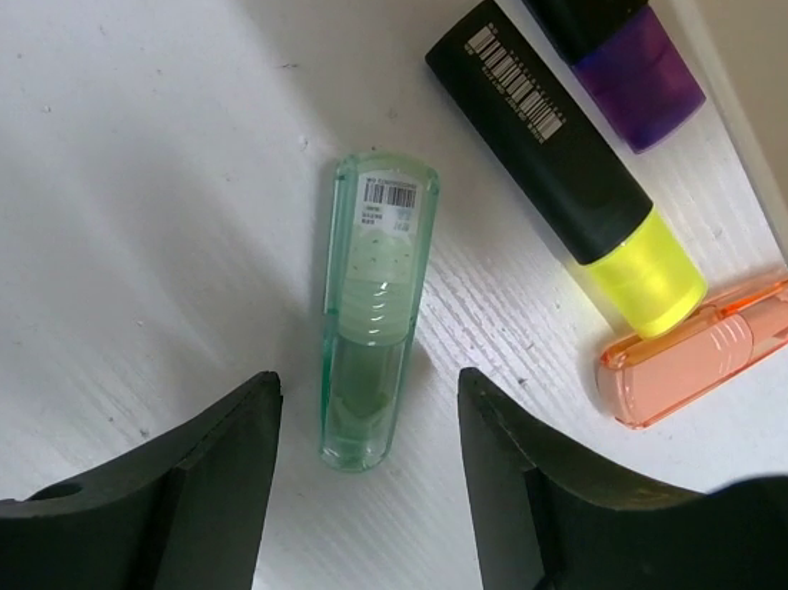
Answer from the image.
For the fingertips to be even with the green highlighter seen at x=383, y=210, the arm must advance 3 cm.
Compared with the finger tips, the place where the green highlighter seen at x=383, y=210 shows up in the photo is higher.
